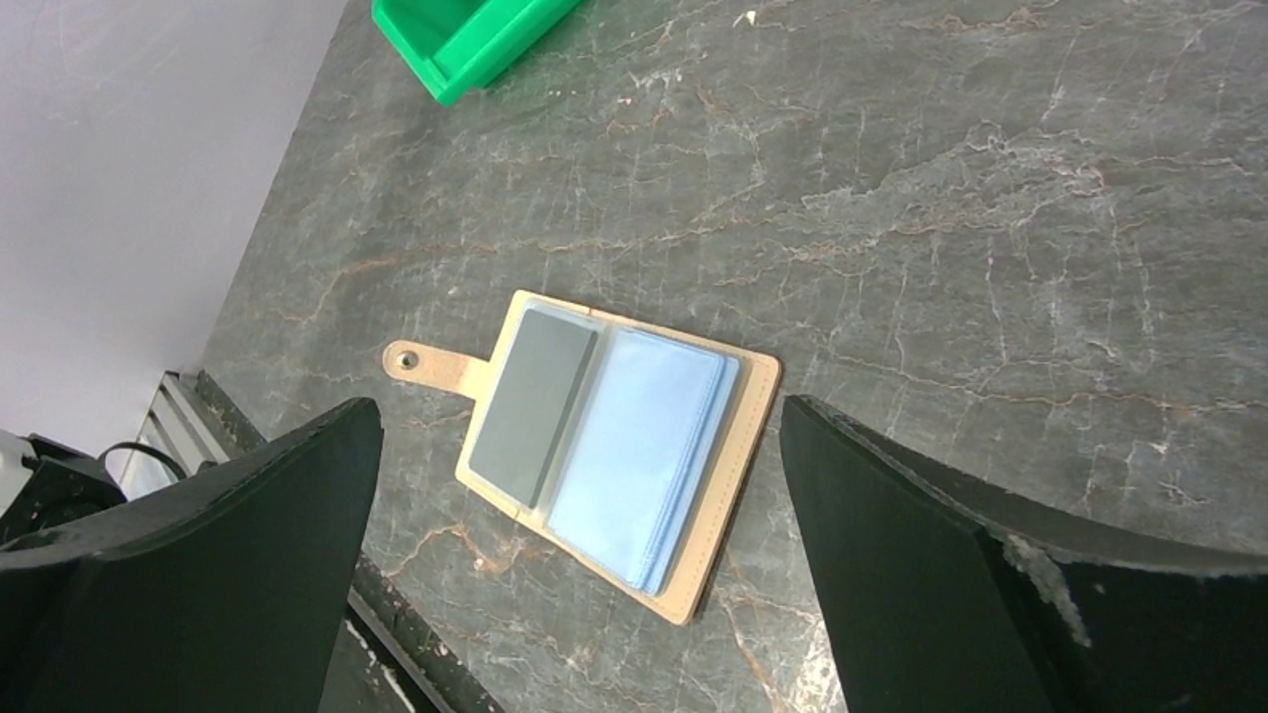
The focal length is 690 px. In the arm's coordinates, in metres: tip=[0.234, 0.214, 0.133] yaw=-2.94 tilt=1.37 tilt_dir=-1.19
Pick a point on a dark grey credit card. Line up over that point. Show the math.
Dark grey credit card: pixel (532, 404)
Spot straight below the gripper: (819, 494)
Gap right in the image ≈ -0.130 m
Gap up in the image ≈ 0.058 m
Image right, in the arm's axes = (cos(yaw), sin(yaw)) = (cos(-2.94), sin(-2.94)) = (-0.980, -0.200)
Image up, in the arm's axes = (-sin(yaw), cos(yaw)) = (0.200, -0.980)
Move = gap right * image right + gap up * image up = -0.130 * (-0.980, -0.200) + 0.058 * (0.200, -0.980) = (0.139, -0.031) m
Goal = tip + move = (0.234, 0.214) + (0.139, -0.031) = (0.373, 0.183) m
Distance to move = sqrt(0.139^2 + (-0.031)^2) = 0.142 m
Already lined up (within 0.02 m)? 0.142 >= 0.02, so no
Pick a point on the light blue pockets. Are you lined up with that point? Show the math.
Light blue pockets: pixel (639, 441)
Spot straight below the gripper: (819, 494)
Gap right in the image ≈ -0.068 m
Gap up in the image ≈ 0.029 m
Image right, in the arm's axes = (cos(yaw), sin(yaw)) = (cos(-2.94), sin(-2.94)) = (-0.980, -0.200)
Image up, in the arm's axes = (-sin(yaw), cos(yaw)) = (0.200, -0.980)
Move = gap right * image right + gap up * image up = -0.068 * (-0.980, -0.200) + 0.029 * (0.200, -0.980) = (0.072, -0.015) m
Goal = tip + move = (0.234, 0.214) + (0.072, -0.015) = (0.306, 0.199) m
Distance to move = sqrt(0.072^2 + (-0.015)^2) = 0.074 m
Lined up (within 0.02 m)? 0.074 >= 0.02, so no
